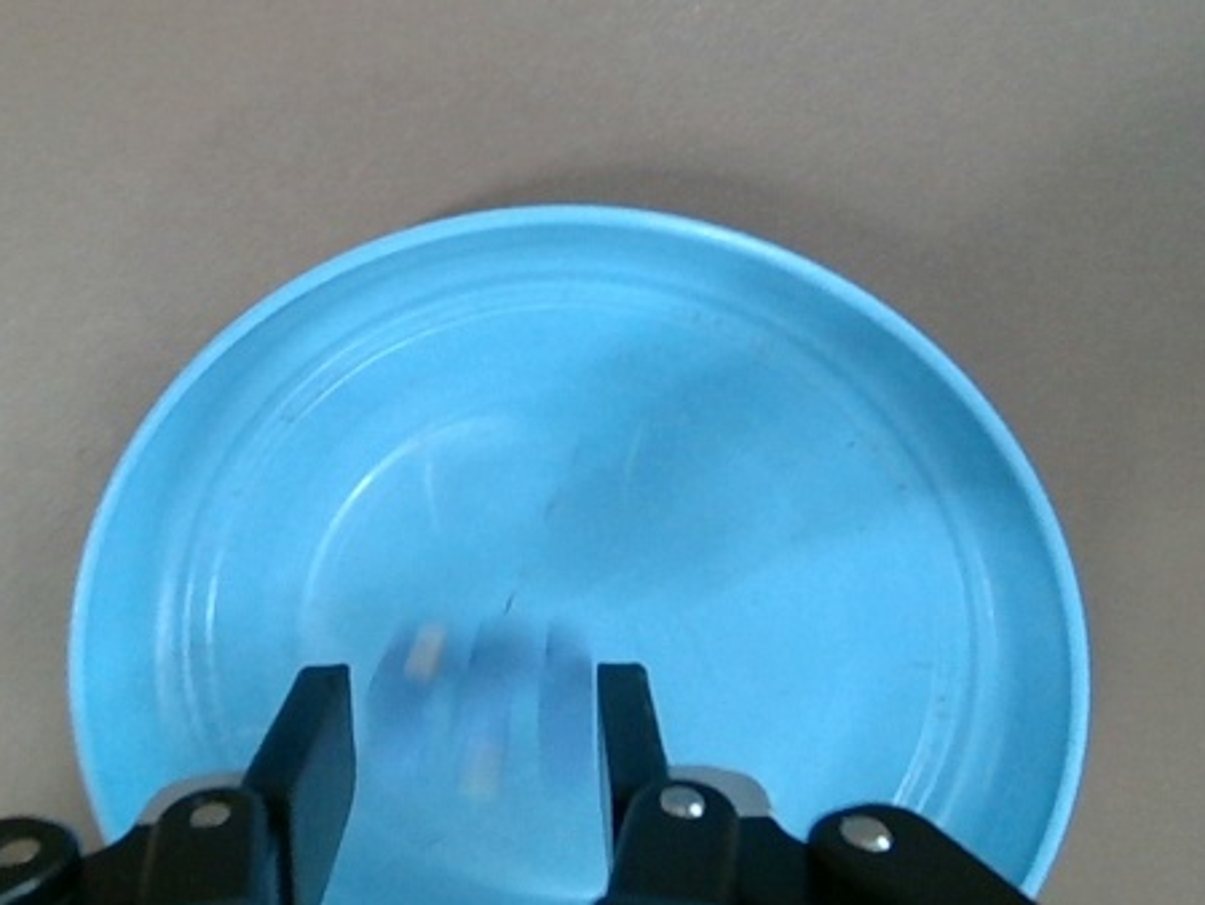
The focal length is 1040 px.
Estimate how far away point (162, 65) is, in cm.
21.1
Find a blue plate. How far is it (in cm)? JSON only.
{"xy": [518, 445], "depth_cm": 21.6}
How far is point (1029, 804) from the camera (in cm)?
20.2
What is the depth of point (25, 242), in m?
0.219
